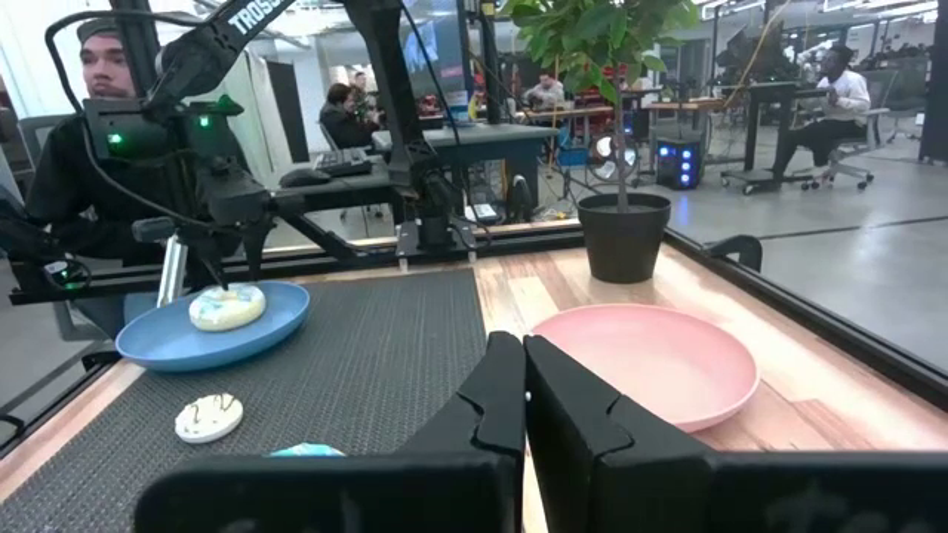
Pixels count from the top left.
1. Give me the width of the cream donut at column 227, row 308, please. (Unit: millimeters)
50 millimeters
